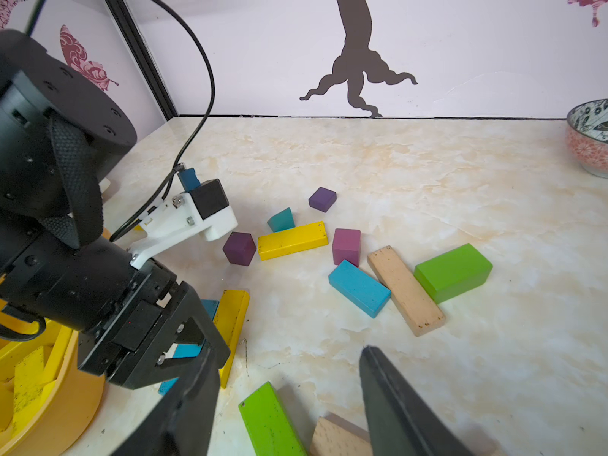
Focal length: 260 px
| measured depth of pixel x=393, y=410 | 0.069 meters |
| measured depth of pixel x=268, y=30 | 0.540 meters |
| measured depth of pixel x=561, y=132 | 0.412 meters |
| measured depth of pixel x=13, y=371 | 0.273 meters |
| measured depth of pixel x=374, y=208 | 0.368 meters |
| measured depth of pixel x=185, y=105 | 0.746 meters |
